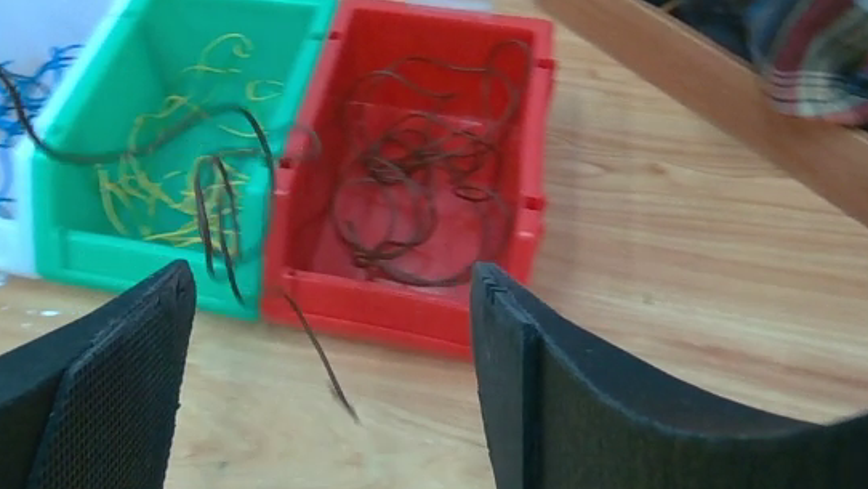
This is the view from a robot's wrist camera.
Question: Quick check: is the red bin located at (409, 308) more than 9.7 cm away from the fingertips on the gripper, as the crow flies? Yes or no?
Answer: Yes

Question: Would a person carrying the green bin located at (167, 21) over to the red bin located at (409, 308) have to move it toward the right or the left side of the photo?
Answer: Right

Question: Quick one: in the image, is the green bin located at (167, 21) down or up from the red bin located at (409, 308)?
Answer: Up

Question: gripper left or right of the wooden tray located at (811, 154)?
Answer: Left

Question: To get the red bin located at (409, 308) to the wooden tray located at (811, 154), which way does it have to go in the frame: down or up?
Answer: Up

